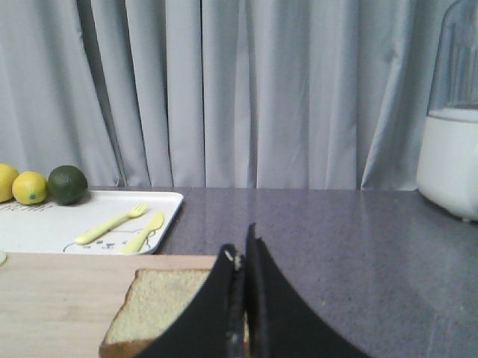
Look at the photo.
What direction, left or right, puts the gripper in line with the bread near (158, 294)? Left.
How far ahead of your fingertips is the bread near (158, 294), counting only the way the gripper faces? 204 mm.
